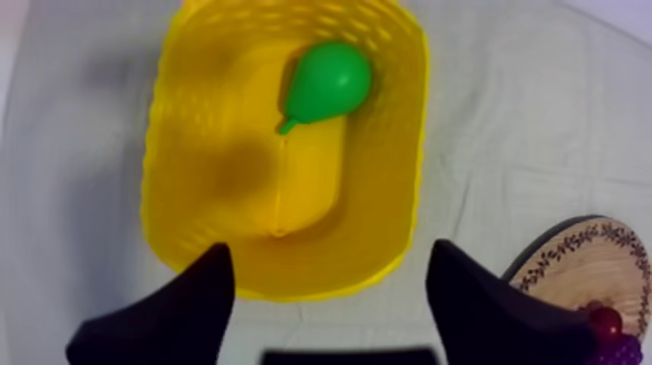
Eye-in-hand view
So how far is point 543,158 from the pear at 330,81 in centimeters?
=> 26.6
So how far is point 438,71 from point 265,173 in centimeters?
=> 20.5
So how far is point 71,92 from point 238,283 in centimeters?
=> 29.1
